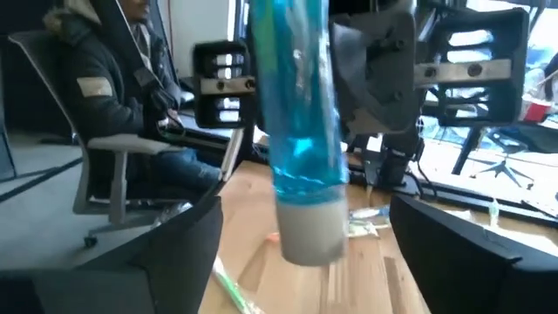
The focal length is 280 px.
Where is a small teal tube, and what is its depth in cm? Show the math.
Position in the image: (289, 21)
Opposite edges: (269, 134), (338, 126)
Span in the image = sqrt((338 - 269)^2 + (134 - 126)^2) = 69 px
Actual span: about 2.2 cm
Distance = focal length * actual span / span in the image = 280 * 2.2 / 69 = 8.9 cm
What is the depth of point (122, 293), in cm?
4.9
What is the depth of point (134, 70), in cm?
69.9
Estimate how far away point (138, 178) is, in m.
1.083
